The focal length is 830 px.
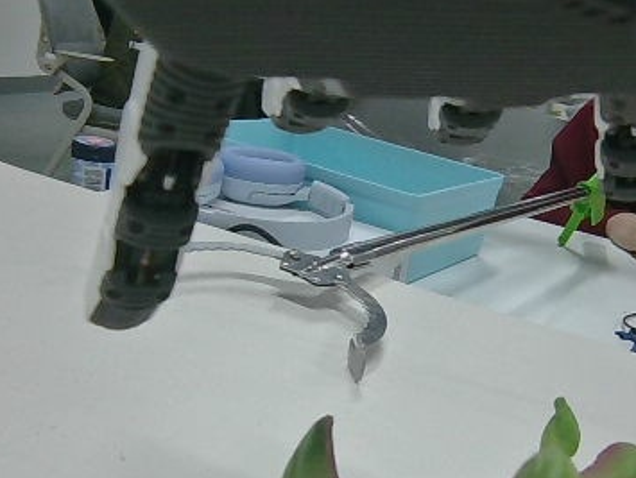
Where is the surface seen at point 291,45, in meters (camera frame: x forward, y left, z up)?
(0.098, 0.003, 0.022)

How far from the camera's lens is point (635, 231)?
1.147 metres

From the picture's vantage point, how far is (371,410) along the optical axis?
0.426 meters

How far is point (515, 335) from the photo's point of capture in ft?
1.818

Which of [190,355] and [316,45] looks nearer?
[316,45]

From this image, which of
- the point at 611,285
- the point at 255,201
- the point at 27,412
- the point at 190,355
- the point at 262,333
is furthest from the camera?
the point at 611,285

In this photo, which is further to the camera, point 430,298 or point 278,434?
point 430,298

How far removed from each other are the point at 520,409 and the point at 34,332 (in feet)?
0.885

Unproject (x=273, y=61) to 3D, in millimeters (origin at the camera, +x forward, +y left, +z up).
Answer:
(101, 5, 21)

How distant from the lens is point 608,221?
1214mm

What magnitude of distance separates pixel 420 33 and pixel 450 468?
0.322m

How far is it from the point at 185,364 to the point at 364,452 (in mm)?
116

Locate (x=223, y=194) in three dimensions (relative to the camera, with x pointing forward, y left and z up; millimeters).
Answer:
(837, 93, 44)

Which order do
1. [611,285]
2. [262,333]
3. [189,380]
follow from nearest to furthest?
[189,380] → [262,333] → [611,285]

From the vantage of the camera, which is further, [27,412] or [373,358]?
[373,358]

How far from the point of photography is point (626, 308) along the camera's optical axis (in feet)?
2.984

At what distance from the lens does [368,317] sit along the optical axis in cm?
50.8

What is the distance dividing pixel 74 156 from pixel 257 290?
43.4cm

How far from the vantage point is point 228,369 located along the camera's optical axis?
17.68 inches

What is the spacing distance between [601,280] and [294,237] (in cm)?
47.5

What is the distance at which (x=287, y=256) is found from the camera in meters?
0.567

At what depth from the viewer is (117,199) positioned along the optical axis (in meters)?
0.153

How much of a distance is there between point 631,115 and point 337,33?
10.0 centimetres
